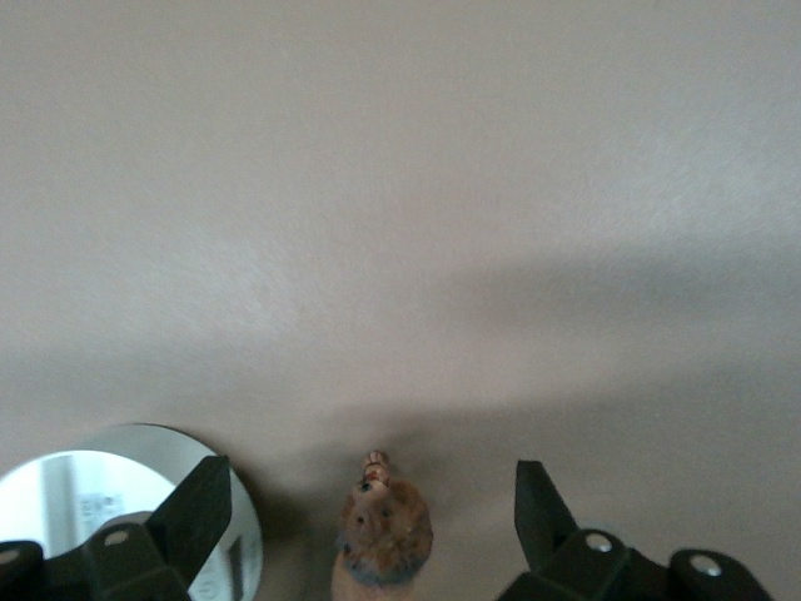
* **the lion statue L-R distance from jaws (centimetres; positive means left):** -0.4
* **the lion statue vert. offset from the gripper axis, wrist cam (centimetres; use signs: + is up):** -0.8
